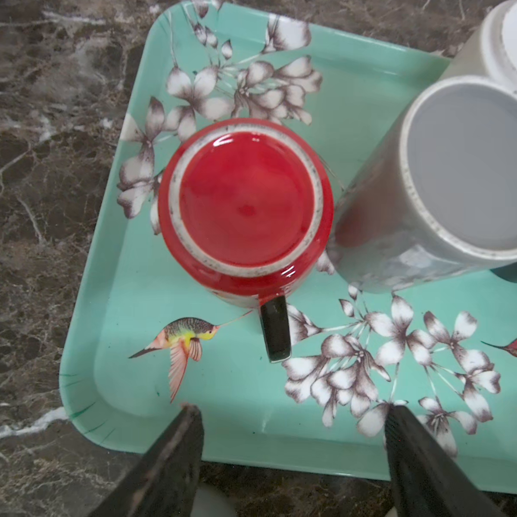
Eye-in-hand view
| forward reach from fingertips to the grey mug at [484, 165] (centimeters) | 6 |
| Wrist image vertical direction from the gripper's centerline for the grey mug at [484, 165] | up |
| the grey mug at [484, 165] L/R of the jaws | right |
| the teal tray at [99, 358] offset from the gripper tips along pointing direction (centimeters) | 8 |
